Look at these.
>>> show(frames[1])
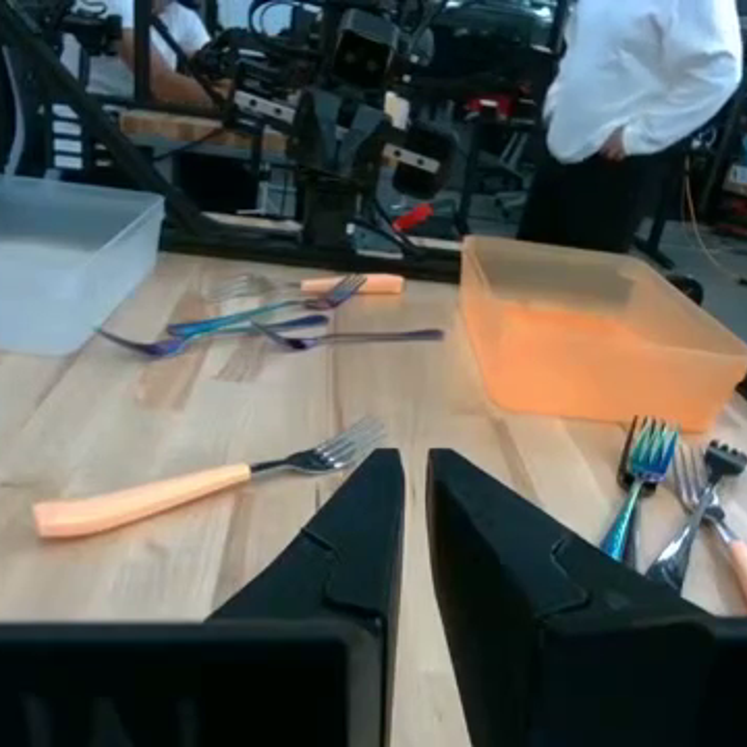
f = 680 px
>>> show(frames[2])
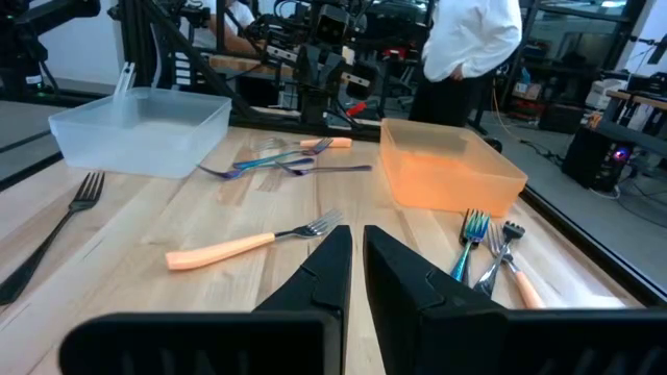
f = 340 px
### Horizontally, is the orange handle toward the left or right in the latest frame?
left

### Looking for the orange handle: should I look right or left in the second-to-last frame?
left

